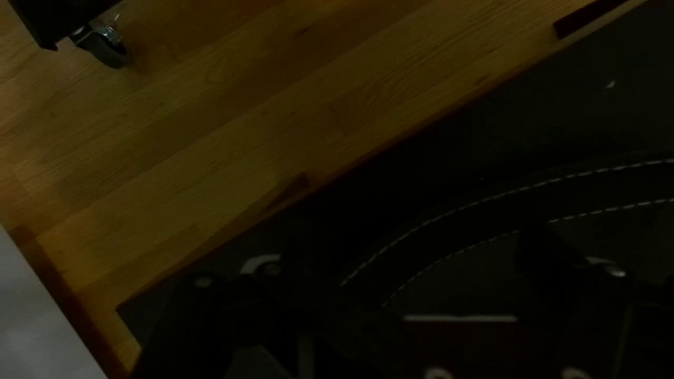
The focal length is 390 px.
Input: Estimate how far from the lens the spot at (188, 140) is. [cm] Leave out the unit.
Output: 64.1
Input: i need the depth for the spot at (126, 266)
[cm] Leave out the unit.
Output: 67.2
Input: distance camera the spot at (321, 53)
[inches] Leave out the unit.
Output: 24.2
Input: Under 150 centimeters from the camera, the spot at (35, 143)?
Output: Yes.
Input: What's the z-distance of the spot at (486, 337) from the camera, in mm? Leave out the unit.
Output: 91
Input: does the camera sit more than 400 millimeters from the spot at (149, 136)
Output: Yes.
